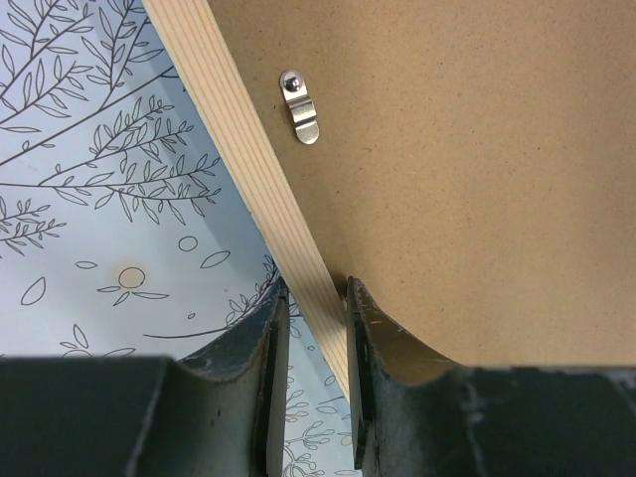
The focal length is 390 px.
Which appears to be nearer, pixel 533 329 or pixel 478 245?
pixel 478 245

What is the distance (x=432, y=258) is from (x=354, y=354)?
0.06 m

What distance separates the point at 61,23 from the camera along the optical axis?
4.12 inches

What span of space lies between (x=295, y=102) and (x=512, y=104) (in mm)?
84

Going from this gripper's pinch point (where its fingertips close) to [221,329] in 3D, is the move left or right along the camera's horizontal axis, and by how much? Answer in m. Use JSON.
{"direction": "left", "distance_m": 0.038}

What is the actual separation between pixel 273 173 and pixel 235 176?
1.2 centimetres

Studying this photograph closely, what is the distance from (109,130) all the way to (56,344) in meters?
0.08

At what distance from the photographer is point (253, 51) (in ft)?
0.38

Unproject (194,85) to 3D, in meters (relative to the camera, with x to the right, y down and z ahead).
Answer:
(-0.035, -0.042, 0.105)

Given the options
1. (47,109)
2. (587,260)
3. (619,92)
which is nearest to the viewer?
(47,109)

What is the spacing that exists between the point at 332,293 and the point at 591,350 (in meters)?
0.17

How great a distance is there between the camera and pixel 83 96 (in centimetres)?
11.2

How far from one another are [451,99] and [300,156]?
0.06 m

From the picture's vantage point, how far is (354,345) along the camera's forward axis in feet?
0.38

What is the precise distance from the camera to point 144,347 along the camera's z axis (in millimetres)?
144

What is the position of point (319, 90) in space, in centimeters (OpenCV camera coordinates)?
(-0.1, -4.7, 12.4)

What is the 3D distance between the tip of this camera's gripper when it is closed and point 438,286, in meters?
0.05

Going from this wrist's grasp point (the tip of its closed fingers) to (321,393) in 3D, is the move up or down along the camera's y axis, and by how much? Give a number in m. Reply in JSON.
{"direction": "down", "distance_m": 0.051}

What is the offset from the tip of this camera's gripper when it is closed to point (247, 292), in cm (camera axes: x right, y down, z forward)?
(-2.7, 0.1, 0.1)

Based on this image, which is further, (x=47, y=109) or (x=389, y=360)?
(x=47, y=109)

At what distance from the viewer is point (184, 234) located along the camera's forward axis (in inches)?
5.30

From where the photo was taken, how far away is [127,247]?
13.0 centimetres

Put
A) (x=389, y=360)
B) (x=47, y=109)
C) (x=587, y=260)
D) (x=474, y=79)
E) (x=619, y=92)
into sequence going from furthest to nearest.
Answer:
(x=587, y=260), (x=619, y=92), (x=474, y=79), (x=47, y=109), (x=389, y=360)

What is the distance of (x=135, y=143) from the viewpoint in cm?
12.0

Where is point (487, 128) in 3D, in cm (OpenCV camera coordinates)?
(6.2, -4.2, 14.7)

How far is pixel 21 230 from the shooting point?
0.12 m

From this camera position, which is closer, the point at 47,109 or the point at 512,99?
the point at 47,109
